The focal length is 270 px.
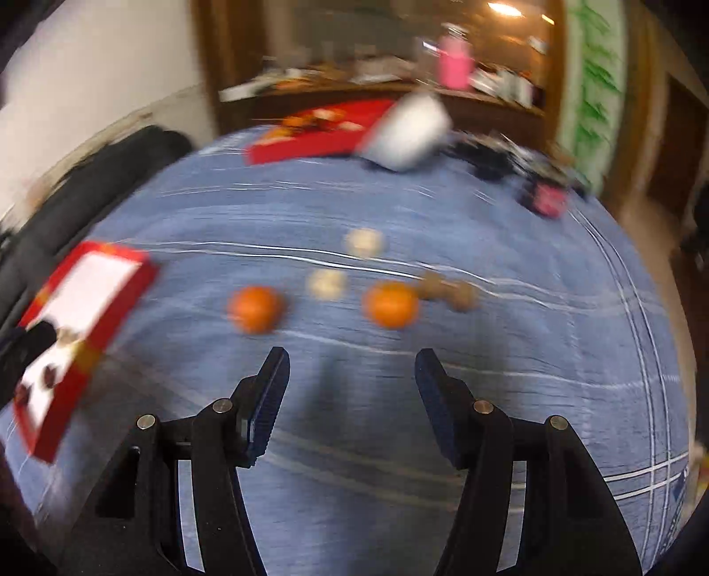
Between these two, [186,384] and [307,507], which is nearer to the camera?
[307,507]

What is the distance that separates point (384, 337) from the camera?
0.176 meters

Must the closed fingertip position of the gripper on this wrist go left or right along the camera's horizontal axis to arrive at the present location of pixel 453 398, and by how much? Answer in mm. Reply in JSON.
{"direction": "right", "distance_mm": 32}

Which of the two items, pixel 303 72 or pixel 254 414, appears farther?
pixel 303 72

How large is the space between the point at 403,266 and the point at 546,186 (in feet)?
0.678

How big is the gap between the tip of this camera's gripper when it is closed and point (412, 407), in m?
0.048

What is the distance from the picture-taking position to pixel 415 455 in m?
0.122

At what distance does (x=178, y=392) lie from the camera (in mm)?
154

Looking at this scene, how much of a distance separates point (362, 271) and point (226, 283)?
11.9 cm

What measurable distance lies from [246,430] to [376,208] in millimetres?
256

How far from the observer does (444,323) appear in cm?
17.9

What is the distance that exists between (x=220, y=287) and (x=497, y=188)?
34.7 centimetres

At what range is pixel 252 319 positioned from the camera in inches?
6.61

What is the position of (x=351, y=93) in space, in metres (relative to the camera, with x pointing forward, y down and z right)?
(0.633, -0.558, 0.002)

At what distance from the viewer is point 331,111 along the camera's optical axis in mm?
499

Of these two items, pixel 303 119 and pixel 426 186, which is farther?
pixel 303 119

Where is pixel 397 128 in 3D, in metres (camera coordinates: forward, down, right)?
(0.264, -0.180, 0.052)

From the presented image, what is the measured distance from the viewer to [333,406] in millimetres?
148

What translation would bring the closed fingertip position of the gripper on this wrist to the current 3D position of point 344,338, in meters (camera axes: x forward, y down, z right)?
(0.050, -0.004, -0.005)

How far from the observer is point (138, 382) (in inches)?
6.20

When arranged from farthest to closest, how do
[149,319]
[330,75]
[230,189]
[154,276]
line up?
[330,75], [230,189], [154,276], [149,319]

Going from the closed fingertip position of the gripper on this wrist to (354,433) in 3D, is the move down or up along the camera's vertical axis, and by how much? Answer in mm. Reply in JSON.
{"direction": "down", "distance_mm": 43}

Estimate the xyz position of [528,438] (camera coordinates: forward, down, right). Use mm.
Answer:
(61, 46, 55)

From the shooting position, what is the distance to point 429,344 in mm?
169

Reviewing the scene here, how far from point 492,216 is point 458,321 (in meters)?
0.151

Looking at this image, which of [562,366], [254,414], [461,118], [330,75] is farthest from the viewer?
[330,75]

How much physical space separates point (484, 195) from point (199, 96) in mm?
1661
